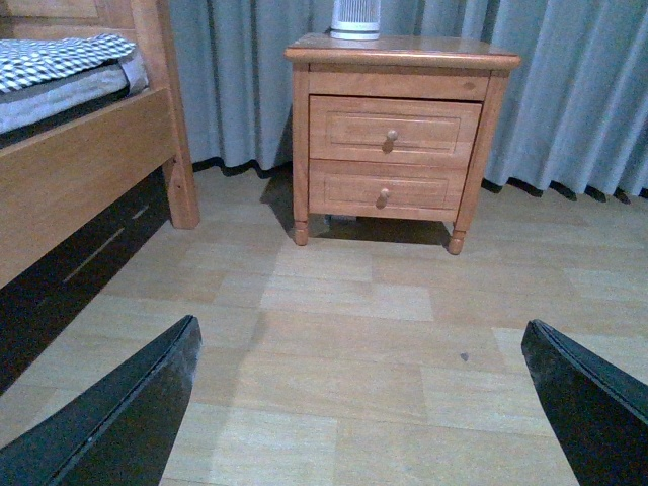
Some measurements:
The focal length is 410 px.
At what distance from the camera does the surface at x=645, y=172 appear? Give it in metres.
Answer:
1.265 metres
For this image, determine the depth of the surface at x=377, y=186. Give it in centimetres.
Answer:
96.5 centimetres
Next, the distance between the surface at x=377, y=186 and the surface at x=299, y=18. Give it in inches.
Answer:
20.8 inches
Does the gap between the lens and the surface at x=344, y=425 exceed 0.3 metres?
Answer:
Yes
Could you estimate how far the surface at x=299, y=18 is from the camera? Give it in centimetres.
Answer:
108.8 centimetres
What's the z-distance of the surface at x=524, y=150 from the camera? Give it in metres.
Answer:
1.306 metres
